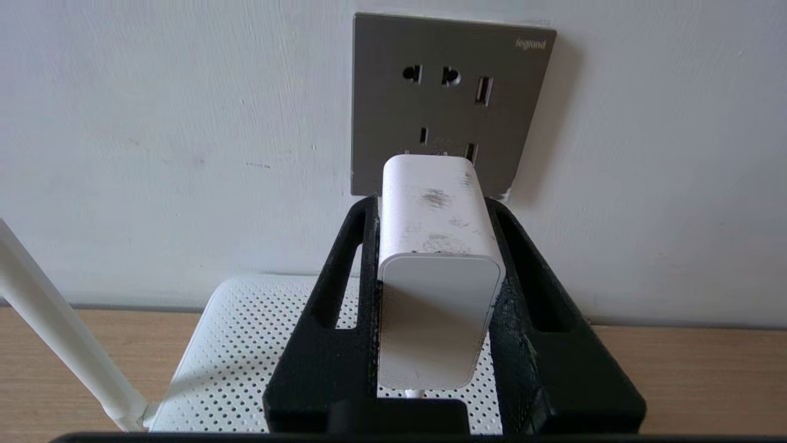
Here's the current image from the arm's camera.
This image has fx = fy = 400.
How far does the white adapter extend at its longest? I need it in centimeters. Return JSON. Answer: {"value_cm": 6.7}
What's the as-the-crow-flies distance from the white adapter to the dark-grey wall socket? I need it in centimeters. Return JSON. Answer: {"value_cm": 11.5}
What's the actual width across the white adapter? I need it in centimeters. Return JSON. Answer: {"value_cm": 2.8}
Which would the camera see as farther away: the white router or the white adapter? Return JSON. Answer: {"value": "white router"}
